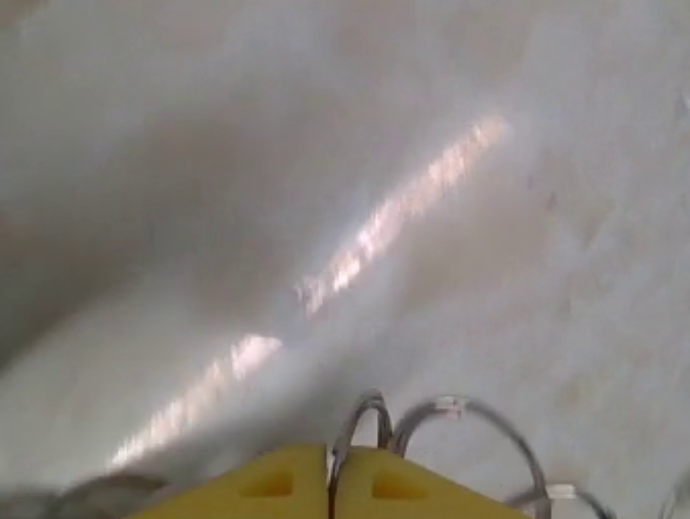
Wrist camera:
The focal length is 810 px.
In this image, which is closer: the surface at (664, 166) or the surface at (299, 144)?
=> surface at (299, 144)
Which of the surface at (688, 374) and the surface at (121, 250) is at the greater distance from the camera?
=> surface at (688, 374)
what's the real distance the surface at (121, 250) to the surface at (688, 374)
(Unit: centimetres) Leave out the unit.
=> 17.4
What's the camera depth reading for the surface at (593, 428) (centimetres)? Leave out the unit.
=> 23.1
